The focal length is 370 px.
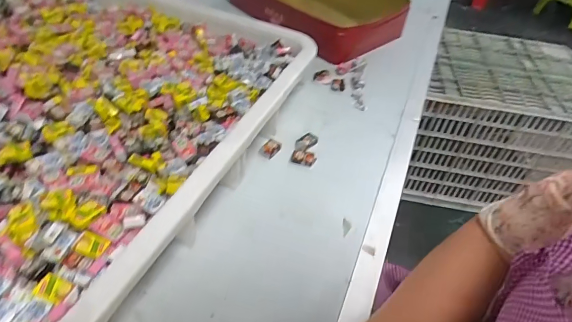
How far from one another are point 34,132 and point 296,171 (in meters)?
0.272

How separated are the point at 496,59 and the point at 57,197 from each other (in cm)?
139.9

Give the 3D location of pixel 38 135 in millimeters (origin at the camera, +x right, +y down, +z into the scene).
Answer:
(-239, -25, 361)

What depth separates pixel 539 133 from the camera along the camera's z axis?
1088mm

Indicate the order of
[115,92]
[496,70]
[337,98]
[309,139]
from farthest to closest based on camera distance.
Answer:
1. [496,70]
2. [337,98]
3. [309,139]
4. [115,92]

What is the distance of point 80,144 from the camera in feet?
1.207

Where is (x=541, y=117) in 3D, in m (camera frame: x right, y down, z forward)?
(0.716, -0.122, 1.052)

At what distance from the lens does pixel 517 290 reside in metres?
0.229

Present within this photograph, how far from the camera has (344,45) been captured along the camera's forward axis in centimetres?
64.8

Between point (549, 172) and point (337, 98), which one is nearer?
point (337, 98)

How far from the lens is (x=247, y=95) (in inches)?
17.73

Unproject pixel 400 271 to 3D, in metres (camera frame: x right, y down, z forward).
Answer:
(0.131, 0.128, 0.432)

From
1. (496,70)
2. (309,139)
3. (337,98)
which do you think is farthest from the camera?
(496,70)

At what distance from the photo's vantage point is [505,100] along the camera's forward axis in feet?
3.566

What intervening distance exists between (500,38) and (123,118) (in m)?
1.430

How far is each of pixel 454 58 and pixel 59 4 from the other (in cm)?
116.7

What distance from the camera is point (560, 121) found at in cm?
104.9

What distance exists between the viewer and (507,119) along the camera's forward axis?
3.537 ft

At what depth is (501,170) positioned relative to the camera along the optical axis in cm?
119.7

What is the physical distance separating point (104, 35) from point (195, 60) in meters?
0.135

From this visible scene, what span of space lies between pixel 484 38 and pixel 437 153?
1.734 feet

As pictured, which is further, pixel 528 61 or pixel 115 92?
pixel 528 61

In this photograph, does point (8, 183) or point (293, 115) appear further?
point (293, 115)
